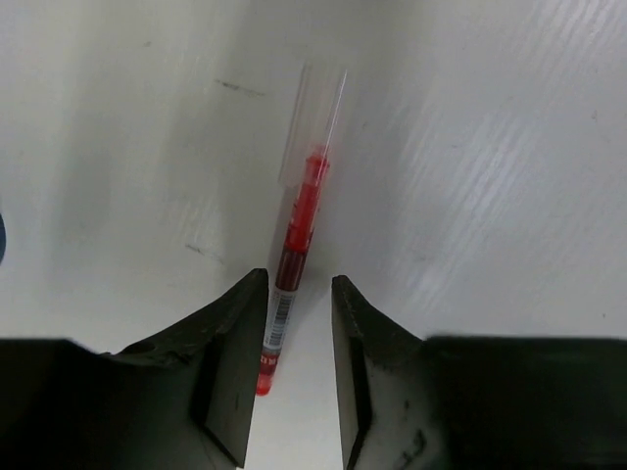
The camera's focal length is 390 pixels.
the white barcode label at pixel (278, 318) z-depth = 6 inches
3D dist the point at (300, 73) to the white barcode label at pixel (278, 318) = 4 inches
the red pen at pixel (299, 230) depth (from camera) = 6 inches
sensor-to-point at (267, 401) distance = 7 inches
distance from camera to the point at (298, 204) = 6 inches
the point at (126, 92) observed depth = 5 inches
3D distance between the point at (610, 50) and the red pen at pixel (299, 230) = 5 inches
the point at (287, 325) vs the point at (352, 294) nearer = the point at (352, 294)
